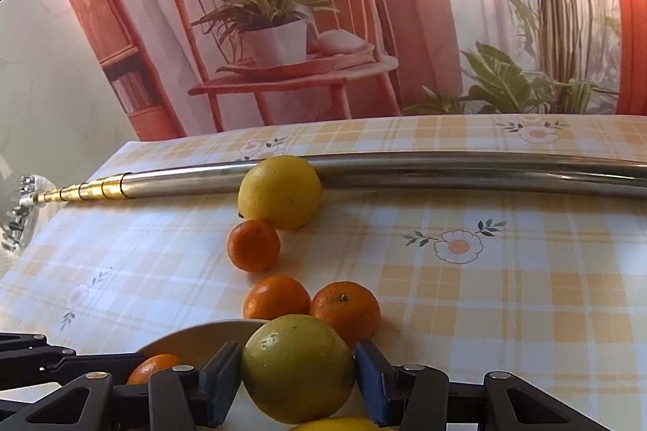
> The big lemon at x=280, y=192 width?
5.6 cm
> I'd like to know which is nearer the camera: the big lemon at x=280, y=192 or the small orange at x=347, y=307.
The small orange
